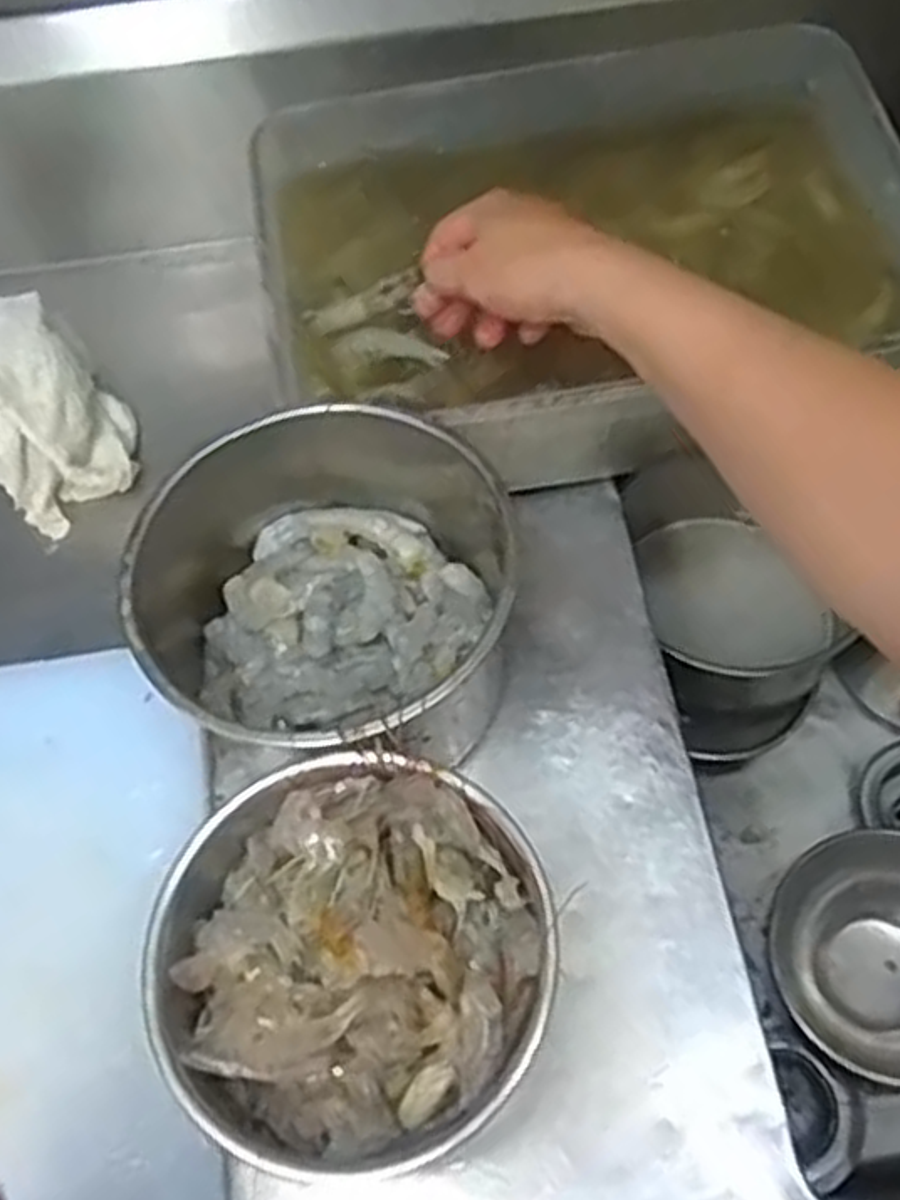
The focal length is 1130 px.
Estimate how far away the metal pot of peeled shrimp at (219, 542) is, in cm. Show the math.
Edge pixels: (119, 584), (515, 584)
Physical size ~ 19.4 cm
Size in pixels = 515 - 119 = 396 px
Distance = focal length * physical size / size in pixels = 1130 * 19.4 / 396 = 55.4 cm
